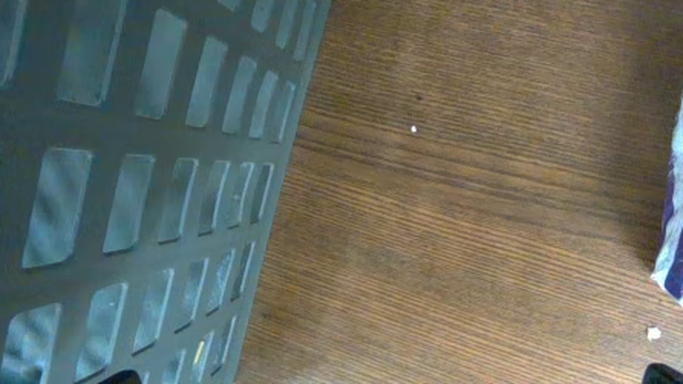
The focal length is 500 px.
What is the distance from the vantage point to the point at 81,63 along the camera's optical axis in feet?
0.371

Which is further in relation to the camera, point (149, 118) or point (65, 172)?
point (149, 118)

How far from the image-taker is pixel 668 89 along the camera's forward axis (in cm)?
21.9

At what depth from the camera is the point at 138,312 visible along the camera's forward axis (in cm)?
15.8

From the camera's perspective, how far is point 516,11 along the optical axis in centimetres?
24.3

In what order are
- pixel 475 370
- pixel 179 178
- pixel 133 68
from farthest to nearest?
pixel 475 370
pixel 179 178
pixel 133 68

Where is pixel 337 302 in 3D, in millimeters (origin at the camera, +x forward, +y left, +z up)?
(272, 2, -60)

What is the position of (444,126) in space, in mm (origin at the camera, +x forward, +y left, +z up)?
(254, -54, 34)

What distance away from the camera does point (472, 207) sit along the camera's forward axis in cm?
24.8

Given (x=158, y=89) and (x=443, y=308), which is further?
(x=443, y=308)

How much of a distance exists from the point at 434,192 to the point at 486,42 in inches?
3.15

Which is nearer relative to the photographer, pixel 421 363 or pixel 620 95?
pixel 620 95

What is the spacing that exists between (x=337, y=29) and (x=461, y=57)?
0.069m

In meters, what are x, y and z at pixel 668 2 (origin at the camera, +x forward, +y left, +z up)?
(0.220, -0.153, 0.089)

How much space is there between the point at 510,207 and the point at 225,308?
145 mm

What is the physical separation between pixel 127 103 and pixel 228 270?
106 millimetres

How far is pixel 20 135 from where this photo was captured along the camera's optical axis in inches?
4.07

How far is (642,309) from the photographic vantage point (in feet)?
0.723

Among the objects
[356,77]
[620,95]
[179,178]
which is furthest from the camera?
[356,77]

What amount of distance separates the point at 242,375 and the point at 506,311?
0.509 feet

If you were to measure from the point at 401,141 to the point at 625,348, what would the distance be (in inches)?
5.96

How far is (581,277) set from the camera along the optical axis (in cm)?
23.0

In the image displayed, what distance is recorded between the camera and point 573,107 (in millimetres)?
233
